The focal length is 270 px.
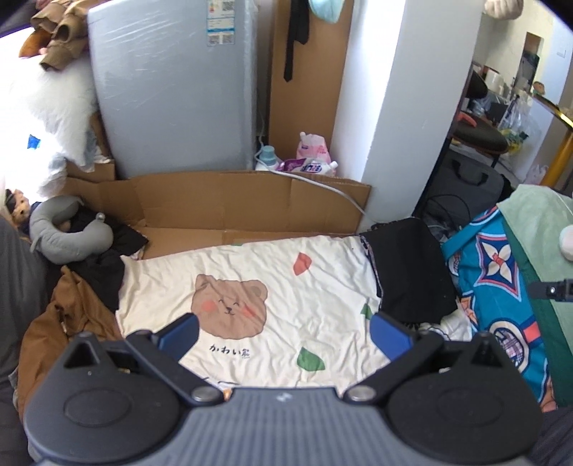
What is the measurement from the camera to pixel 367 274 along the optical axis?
739 mm

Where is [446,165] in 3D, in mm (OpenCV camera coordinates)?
(614, -336, 851)

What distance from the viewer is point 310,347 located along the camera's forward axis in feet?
1.957

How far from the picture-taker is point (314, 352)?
23.19 inches

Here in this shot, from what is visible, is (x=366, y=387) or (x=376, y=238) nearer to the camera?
(x=366, y=387)

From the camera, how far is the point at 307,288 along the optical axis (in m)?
0.702

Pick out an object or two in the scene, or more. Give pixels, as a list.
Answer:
- brown jacket [61, 323]

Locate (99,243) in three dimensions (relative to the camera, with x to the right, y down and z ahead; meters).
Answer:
(-0.521, -0.024, 0.596)

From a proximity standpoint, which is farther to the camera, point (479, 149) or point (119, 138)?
point (479, 149)

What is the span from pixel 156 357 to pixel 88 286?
25.69 inches

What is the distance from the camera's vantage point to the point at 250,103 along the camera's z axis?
0.567 meters

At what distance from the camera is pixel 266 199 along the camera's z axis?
761 mm

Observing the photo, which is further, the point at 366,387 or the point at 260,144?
the point at 260,144

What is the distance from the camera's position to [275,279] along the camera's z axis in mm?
713

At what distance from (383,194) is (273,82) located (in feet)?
1.566

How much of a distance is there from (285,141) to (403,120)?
16.94 inches

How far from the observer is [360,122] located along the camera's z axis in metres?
0.640

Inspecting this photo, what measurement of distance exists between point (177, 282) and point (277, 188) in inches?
15.09
